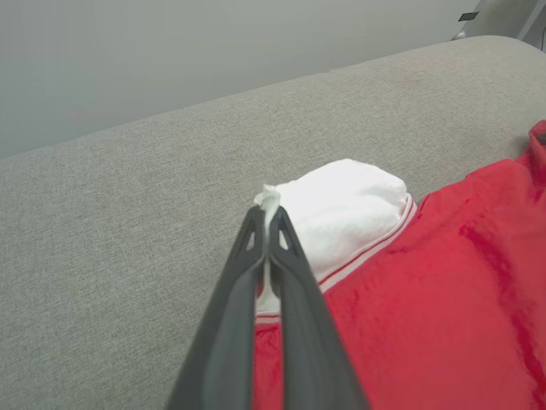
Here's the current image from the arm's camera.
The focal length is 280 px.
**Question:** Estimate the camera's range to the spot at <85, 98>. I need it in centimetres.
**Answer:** around 43.4 cm

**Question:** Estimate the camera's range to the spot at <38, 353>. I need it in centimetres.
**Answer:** around 16.6 cm

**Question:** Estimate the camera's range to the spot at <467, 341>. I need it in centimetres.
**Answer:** around 20.4 cm

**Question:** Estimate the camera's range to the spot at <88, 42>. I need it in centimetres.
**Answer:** around 36.9 cm

